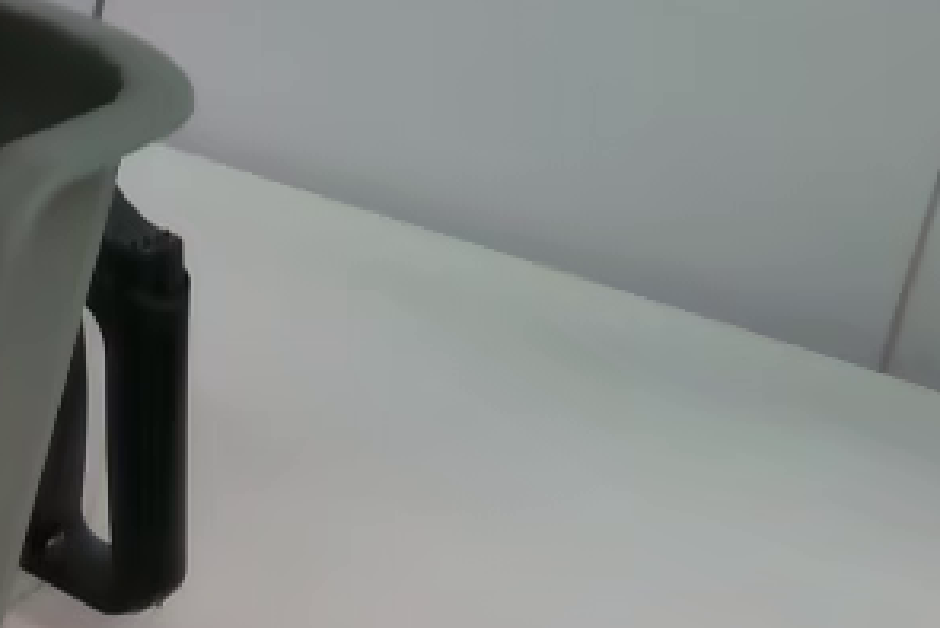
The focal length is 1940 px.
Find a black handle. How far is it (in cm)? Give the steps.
Location: (119, 575)
Edges: (93, 607), (183, 246)
Size in pixels = √((183 − 93)² + (607 − 246)²) = 372 px
Actual size ≈ 8.9 cm
Distance from the camera = focal length × actual size / size in pixels = 1940 × 8.9 / 372 = 46.4 cm
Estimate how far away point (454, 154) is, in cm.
87.1
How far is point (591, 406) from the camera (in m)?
0.707
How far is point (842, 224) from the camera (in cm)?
85.3
